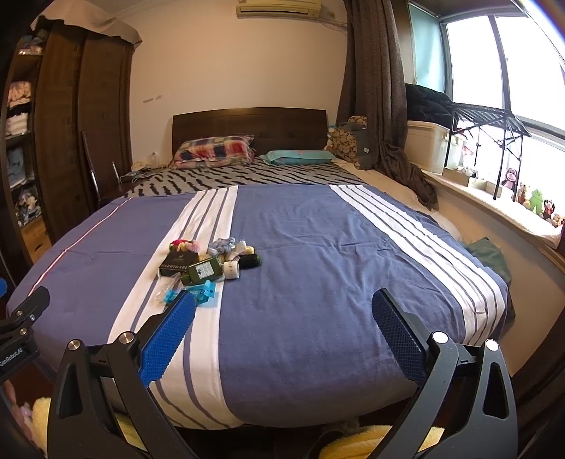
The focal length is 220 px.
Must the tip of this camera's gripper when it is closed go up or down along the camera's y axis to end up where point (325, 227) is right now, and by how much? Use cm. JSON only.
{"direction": "up", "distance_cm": 5.0}

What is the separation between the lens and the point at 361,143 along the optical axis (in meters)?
1.529

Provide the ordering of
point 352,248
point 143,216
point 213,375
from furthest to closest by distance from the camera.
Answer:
point 143,216, point 352,248, point 213,375

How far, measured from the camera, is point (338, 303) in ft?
1.119

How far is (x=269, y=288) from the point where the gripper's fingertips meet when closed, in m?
0.255

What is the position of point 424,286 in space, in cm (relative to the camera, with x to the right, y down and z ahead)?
(29.4, 11.1, 36.9)

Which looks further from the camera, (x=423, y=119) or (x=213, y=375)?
(x=423, y=119)

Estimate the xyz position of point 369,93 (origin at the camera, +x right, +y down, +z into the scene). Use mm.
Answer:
(667, -1054, 1311)

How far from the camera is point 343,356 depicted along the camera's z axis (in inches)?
10.25

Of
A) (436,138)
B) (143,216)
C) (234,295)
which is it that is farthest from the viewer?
(436,138)

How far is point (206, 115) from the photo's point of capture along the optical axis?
5.642ft

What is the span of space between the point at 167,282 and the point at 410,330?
0.426 m

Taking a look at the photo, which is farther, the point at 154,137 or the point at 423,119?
the point at 154,137

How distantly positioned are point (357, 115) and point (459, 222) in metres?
1.412

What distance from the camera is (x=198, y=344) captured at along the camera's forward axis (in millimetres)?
264

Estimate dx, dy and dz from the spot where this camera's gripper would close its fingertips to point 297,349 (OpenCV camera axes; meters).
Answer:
(0.020, 0.126, 0.139)

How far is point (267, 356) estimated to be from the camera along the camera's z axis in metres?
0.259

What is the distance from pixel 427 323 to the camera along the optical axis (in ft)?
0.951

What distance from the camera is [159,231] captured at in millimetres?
596

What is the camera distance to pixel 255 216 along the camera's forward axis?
2.219 feet

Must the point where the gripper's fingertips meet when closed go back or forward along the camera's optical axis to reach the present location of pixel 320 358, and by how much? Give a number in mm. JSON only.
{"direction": "forward", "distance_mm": 129}

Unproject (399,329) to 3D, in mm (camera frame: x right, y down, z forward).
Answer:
(49, 41, 75)

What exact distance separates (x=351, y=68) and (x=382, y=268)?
202.9 cm

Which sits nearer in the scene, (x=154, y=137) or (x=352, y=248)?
(x=352, y=248)

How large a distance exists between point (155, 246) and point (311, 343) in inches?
18.27

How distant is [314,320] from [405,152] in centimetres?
144.3

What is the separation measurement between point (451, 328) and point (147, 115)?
2.563 m
